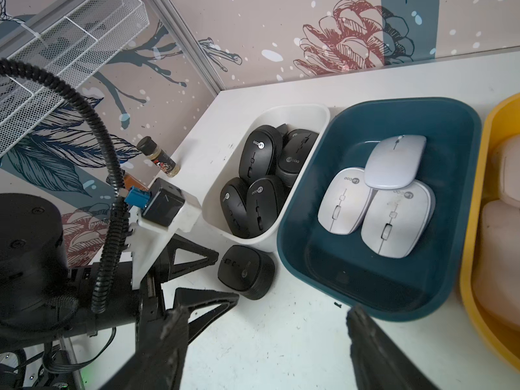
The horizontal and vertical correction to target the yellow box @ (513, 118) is 10 in to the right and 2 in up.
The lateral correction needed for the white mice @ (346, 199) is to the right.
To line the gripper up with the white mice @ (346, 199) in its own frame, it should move 4 in to the right and 2 in down.
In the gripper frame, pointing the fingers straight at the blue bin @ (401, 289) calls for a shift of 5 in to the right and 4 in down.
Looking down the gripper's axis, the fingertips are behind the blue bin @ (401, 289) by 4 in.
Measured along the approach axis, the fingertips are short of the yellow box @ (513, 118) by 7 in.
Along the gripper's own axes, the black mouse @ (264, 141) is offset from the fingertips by 0 in to the left, 0 in up and 11 in forward.
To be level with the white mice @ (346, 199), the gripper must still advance 7 in.
